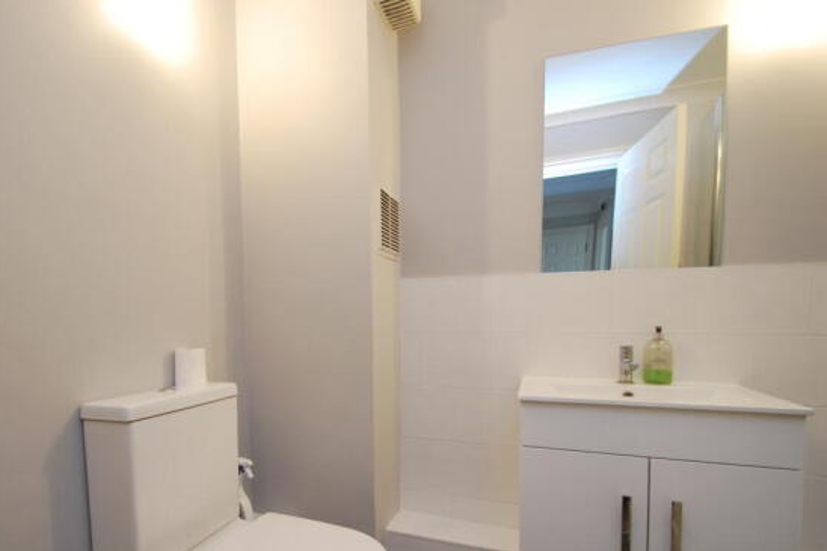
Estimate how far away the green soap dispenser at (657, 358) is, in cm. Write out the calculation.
Opposite edges: (658, 325), (658, 384)
Actual size ≈ 18.1 cm
Size in pixels = 384 - 325 = 59 px
Focal length ≈ 410 px
Depth = focal length × actual size / size in pixels = 410 × 18.1 / 59 = 125.8 cm
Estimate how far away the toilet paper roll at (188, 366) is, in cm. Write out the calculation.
Opposite edges: (190, 347), (190, 388)
Actual size ≈ 12.7 cm
Size in pixels = 388 - 347 = 41 px
Depth = focal length × actual size / size in pixels = 410 × 12.7 / 41 = 127.0 cm
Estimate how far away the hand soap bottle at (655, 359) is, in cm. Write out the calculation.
Opposite edges: (657, 325), (657, 385)
Actual size ≈ 18.2 cm
Size in pixels = 385 - 325 = 60 px
Depth = focal length × actual size / size in pixels = 410 × 18.2 / 60 = 124.4 cm
